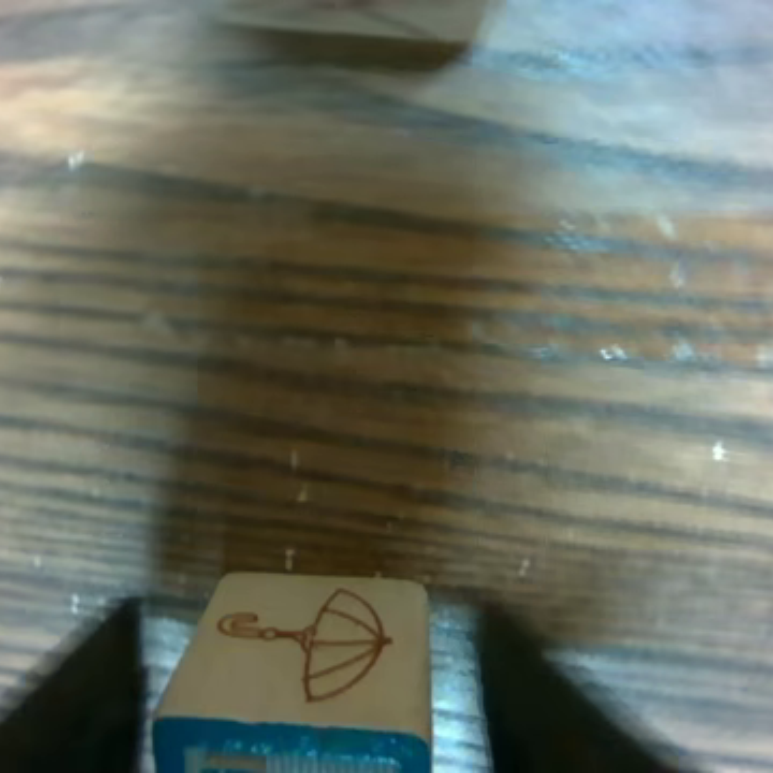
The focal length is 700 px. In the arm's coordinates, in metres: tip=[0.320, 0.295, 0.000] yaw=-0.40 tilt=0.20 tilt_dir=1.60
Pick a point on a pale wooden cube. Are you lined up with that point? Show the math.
Pale wooden cube: at (299, 688)
Spot straight below the gripper: (326, 639)
Error right in the image ≈ -0.002 m
Error up in the image ≈ 0.007 m (measured in the arm's xy plane; from this camera angle, the point appears below the landing spot)
Image right, in the arm's axes = (cos(yaw), sin(yaw)) = (cos(-0.40), sin(-0.40)) = (0.921, -0.389)
Image up, in the arm's axes = (-sin(yaw), cos(yaw)) = (0.389, 0.921)
Move = error right × image right + error up × image up = -0.002 × (0.921, -0.389) + 0.007 × (0.389, 0.921) = (0.001, 0.007) m
New position = tip + move = (0.320, 0.295) + (0.001, 0.007) = (0.321, 0.302) m
Distance to move = √(0.001² + 0.007²) = 0.007 m
Lined up (within 0.02 m)? 0.007 < 0.02, so yes
